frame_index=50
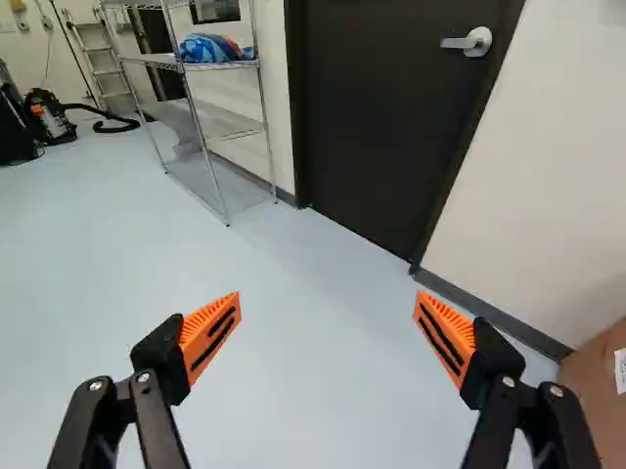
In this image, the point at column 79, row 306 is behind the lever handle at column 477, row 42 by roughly 41.3 centimetres.
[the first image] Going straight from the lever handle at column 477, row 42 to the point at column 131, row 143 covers 360.0 centimetres.
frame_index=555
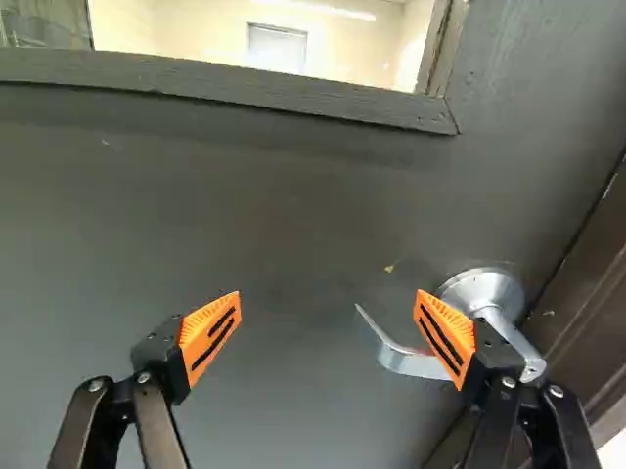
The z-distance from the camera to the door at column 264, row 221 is 18.5 centimetres.
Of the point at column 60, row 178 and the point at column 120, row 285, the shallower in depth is the point at column 60, row 178.
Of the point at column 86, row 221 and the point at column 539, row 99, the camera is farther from the point at column 86, row 221.
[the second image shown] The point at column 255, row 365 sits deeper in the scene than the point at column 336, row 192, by 7.4 centimetres.
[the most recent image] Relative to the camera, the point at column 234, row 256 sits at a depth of 19.7 centimetres.
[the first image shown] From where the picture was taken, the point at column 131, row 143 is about 285.4 centimetres away.
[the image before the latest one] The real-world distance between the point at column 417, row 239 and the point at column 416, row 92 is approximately 67.0 centimetres.
